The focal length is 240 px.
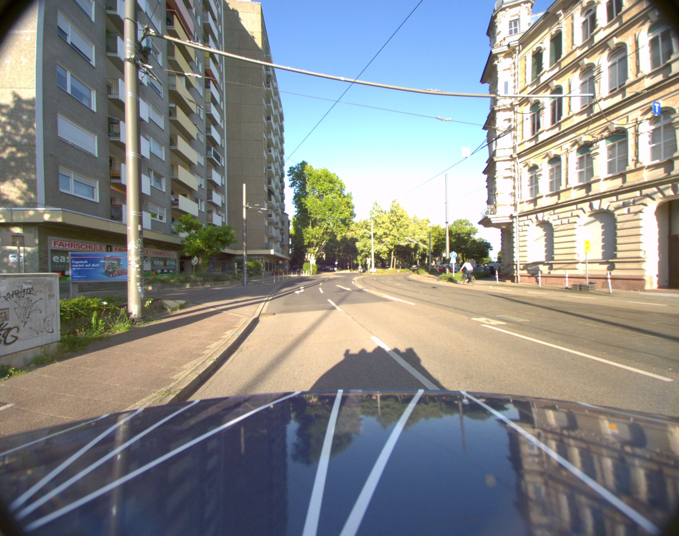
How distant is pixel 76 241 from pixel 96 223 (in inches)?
72.3

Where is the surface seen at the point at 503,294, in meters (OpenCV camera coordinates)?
(9.04, 1.29, 13.26)

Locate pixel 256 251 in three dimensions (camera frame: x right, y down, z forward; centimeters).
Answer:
(-1291, -290, 3646)

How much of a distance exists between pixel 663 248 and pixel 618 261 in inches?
63.2

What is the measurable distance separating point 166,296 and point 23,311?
10.4 m

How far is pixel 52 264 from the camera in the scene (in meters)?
12.4

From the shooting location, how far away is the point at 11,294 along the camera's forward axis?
3.38 meters

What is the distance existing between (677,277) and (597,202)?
15.2ft

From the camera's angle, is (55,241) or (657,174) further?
(55,241)

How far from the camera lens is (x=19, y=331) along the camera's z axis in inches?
136

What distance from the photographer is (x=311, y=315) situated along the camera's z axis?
27.6 ft

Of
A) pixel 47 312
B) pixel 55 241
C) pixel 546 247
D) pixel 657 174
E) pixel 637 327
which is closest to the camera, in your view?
pixel 47 312

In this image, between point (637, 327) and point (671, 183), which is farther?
point (671, 183)

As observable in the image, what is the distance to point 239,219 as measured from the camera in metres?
36.5

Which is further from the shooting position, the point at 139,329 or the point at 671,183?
the point at 671,183

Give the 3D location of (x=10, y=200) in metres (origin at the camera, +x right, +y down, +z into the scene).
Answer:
(-15.71, -3.36, 11.35)

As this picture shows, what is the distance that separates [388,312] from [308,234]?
4471 centimetres

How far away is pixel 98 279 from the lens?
7.38 metres

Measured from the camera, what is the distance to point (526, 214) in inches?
645

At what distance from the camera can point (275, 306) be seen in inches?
418

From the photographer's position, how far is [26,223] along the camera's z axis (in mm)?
11040

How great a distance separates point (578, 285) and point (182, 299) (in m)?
21.4

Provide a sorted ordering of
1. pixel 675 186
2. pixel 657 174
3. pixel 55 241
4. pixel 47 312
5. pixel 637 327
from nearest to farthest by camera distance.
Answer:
pixel 47 312 < pixel 637 327 < pixel 675 186 < pixel 657 174 < pixel 55 241
